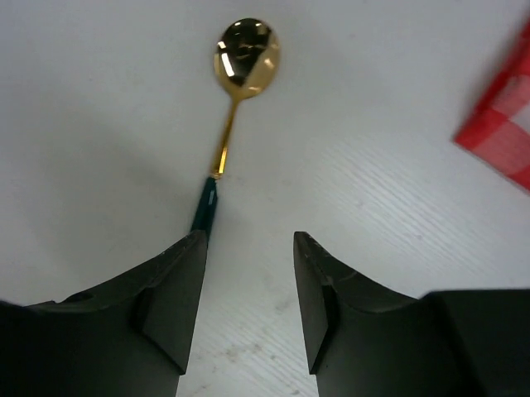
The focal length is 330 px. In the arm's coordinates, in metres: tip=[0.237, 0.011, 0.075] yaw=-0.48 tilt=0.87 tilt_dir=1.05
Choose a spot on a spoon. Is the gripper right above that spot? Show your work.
Spoon: at (236, 99)
Where the gripper would land: (254, 225)
Offset right in the picture ≈ -0.012 m
Offset up in the picture ≈ 0.083 m
Picture right, in the arm's axes = (cos(yaw), sin(yaw)) = (cos(-0.48), sin(-0.48)) = (0.887, -0.462)
Picture up, in the arm's axes = (-sin(yaw), cos(yaw)) = (0.462, 0.887)
Move = offset right × picture right + offset up × picture up = -0.012 × (0.887, -0.462) + 0.083 × (0.462, 0.887) = (0.028, 0.079) m
Goal = tip + move = (0.237, 0.011) + (0.028, 0.079) = (0.265, 0.090) m
Distance to move = √(0.028² + 0.079²) = 0.084 m
Lined up (within 0.02 m)? 0.084 ≥ 0.02, so no
